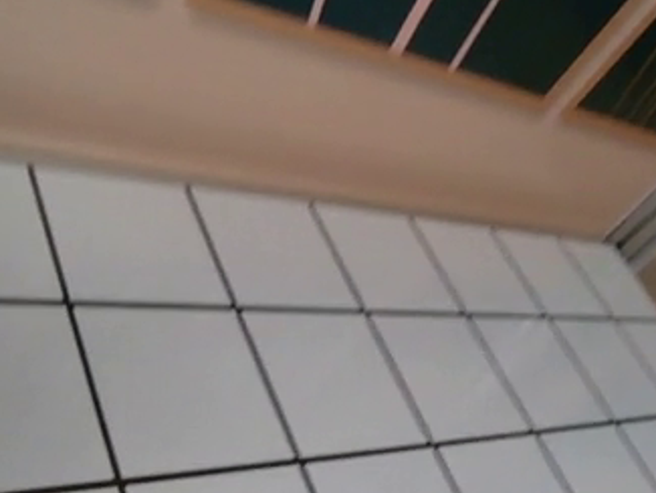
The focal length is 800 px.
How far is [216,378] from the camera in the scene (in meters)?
0.413

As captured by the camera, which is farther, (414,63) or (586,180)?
(586,180)

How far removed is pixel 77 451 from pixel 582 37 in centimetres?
47.2

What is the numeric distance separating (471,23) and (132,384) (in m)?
0.337

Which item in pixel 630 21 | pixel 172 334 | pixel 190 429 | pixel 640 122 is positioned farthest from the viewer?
pixel 640 122

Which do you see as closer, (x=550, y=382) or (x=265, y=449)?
(x=265, y=449)

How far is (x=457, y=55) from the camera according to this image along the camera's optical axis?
0.573 meters

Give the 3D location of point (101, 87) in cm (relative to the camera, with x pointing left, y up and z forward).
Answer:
(13.2, 9.1, 47.2)

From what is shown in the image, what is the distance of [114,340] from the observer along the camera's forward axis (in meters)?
0.394

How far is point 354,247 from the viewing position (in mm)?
568

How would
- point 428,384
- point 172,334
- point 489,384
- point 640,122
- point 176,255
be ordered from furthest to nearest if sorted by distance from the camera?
point 640,122 → point 489,384 → point 428,384 → point 176,255 → point 172,334

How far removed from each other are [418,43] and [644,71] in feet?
0.777

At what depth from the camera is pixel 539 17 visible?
22.75 inches

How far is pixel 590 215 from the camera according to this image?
2.723 feet

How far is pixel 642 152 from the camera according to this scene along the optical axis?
2.547 feet

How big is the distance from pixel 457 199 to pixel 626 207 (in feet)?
0.832

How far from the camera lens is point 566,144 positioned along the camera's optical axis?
0.714 meters

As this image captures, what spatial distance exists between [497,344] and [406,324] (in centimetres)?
8.5

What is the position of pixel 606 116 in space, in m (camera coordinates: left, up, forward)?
(-0.241, 0.111, 0.707)

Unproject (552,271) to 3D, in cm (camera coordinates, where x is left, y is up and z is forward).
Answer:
(-19.8, -2.3, 71.2)

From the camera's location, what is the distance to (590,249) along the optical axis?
2.586ft

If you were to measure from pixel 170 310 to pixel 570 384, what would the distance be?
0.323m
